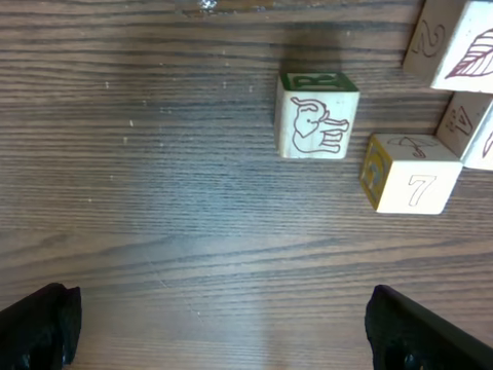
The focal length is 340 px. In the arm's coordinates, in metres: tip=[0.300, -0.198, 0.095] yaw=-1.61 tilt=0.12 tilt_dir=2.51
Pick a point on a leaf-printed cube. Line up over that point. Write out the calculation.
Leaf-printed cube: pixel (472, 41)
Going straight down, the gripper lands at: (222, 148)
Error right in the image ~ 0.090 m
Error up in the image ~ 0.062 m
Image right, in the arm's axes = (cos(yaw), sin(yaw)) = (cos(-1.61), sin(-1.61)) = (-0.039, -0.999)
Image up, in the arm's axes = (-sin(yaw), cos(yaw)) = (0.999, -0.039)
Move = error right * image right + error up * image up = 0.090 * (-0.039, -0.999) + 0.062 * (0.999, -0.039) = (0.058, -0.092) m
Target = tip + move = (0.300, -0.198) + (0.058, -0.092) = (0.358, -0.290) m
Distance to move = sqrt(0.058**2 + (-0.092)**2) = 0.109 m
Already lined up (within 0.02 m)? 0.109 >= 0.02, so no
